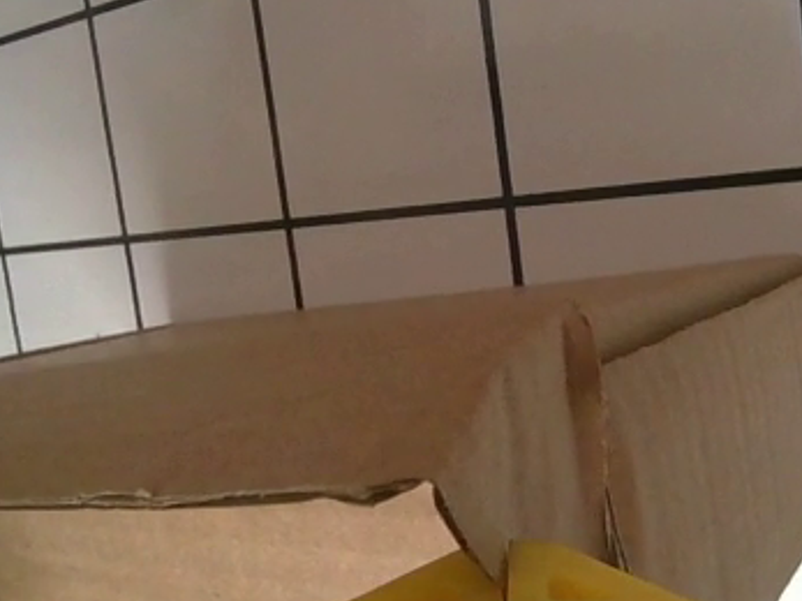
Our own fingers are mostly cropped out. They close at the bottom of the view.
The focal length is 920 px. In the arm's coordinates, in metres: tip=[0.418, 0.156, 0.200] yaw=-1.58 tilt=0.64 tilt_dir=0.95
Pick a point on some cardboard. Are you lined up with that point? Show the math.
Cardboard: pixel (713, 412)
Spot straight below the gripper: (630, 497)
Offset right in the image ≈ 0.000 m
Offset up in the image ≈ 0.002 m
Image right, in the arm's axes = (cos(yaw), sin(yaw)) = (cos(-1.58), sin(-1.58)) = (-0.009, -1.000)
Image up, in the arm's axes = (-sin(yaw), cos(yaw)) = (1.000, -0.009)
Move = offset right × image right + offset up × image up = 0.000 × (-0.009, -1.000) + 0.002 × (1.000, -0.009) = (0.002, 0.000) m
New position = tip + move = (0.418, 0.156) + (0.002, 0.000) = (0.420, 0.156) m
Length of the move = √(0.002² + 0.000²) = 0.002 m
Lined up (within 0.02 m)? 0.002 < 0.02, so yes
